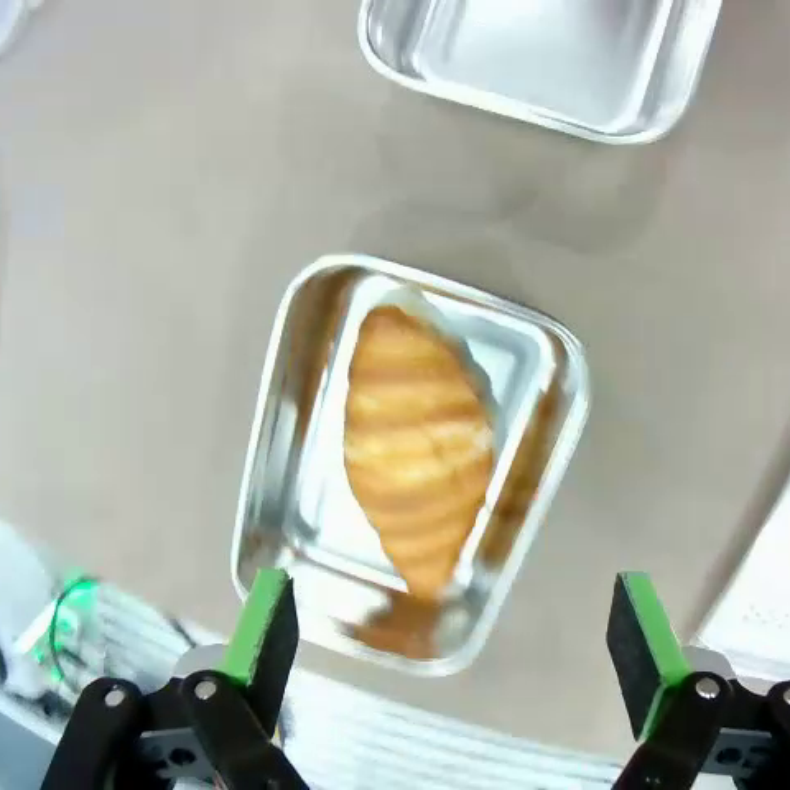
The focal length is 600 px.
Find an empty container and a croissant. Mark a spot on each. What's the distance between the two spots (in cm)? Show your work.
Empty container: pixel (534, 58), depth ≈ 23.2 cm
Croissant: pixel (415, 446), depth ≈ 25.5 cm
Gap in the image plane ≈ 17.9 cm
Depth gap = 25.5 - 23.2 = 2.3 cm
Total distance = √(gap in the image plane² + depth gap²) = √(17.9² + 2.3²) = 18.0 cm
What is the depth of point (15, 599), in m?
0.481
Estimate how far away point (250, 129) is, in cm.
25.6
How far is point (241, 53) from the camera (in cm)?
24.3
